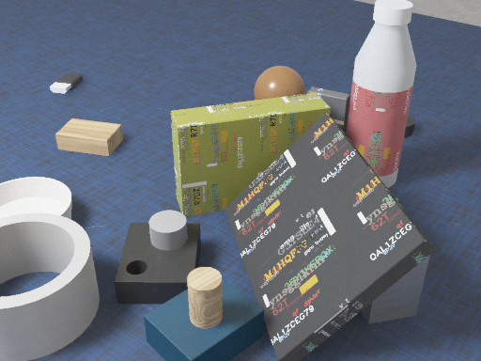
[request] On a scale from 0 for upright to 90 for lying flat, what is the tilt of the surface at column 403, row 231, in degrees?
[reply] 46
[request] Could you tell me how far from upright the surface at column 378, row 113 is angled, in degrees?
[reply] 0
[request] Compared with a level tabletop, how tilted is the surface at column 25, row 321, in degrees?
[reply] 90
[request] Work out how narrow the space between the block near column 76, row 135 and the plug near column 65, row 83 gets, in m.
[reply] 0.10
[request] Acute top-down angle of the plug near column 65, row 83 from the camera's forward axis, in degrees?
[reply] 13
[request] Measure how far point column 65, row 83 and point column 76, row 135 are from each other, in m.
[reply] 0.16
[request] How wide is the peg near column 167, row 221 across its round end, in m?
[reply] 0.03
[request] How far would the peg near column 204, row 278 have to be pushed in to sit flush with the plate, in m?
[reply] 0.03
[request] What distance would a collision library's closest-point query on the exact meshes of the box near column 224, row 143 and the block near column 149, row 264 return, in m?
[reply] 0.03
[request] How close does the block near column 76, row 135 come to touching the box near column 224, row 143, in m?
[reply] 0.10
